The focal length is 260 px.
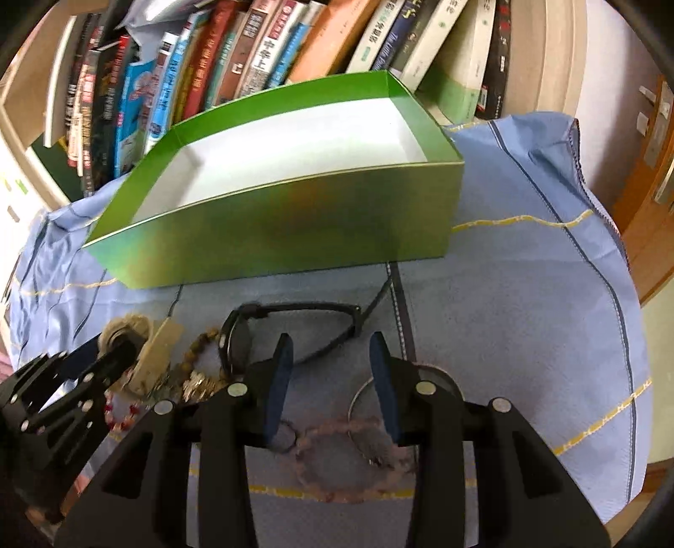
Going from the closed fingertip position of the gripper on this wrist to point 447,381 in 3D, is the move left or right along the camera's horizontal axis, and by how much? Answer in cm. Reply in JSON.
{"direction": "right", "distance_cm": 6.0}

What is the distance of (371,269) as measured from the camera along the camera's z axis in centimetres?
16.8

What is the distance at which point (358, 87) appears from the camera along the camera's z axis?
23.0 cm

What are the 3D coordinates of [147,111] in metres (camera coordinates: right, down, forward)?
(-0.264, -0.232, 0.240)

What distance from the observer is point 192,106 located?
9.58 inches

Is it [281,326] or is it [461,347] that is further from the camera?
[281,326]

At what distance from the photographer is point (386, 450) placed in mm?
108

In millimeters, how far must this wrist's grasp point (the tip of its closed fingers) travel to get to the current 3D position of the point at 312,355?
22

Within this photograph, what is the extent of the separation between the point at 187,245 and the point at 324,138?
0.21 m

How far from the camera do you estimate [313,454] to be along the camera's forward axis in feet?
0.37

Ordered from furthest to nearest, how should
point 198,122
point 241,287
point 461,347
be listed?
point 198,122 → point 241,287 → point 461,347

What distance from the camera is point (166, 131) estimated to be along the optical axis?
0.26 metres

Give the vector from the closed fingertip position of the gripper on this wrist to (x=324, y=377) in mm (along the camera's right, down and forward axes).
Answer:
(-6, 21, 7)

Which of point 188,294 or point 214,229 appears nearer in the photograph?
point 214,229

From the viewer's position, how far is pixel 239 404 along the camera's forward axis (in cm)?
6.9

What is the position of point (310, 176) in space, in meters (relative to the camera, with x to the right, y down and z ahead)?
(-0.010, -0.044, 0.111)

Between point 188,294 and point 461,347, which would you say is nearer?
point 461,347

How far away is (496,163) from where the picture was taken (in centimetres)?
20.9

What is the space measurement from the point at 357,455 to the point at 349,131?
30.8 centimetres

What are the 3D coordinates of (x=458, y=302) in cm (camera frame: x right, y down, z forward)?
(7.6, 1.6, 14.4)

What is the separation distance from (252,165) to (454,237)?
0.23 meters

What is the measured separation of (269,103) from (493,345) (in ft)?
1.02

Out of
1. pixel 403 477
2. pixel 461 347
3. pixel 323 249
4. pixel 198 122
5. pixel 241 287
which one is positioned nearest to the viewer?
pixel 403 477

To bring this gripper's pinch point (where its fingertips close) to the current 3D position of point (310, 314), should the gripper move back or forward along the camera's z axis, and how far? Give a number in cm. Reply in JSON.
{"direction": "forward", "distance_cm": 2.9}

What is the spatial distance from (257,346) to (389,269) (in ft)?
0.32

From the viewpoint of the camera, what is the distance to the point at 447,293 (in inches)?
5.84

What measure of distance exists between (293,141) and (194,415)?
297 millimetres
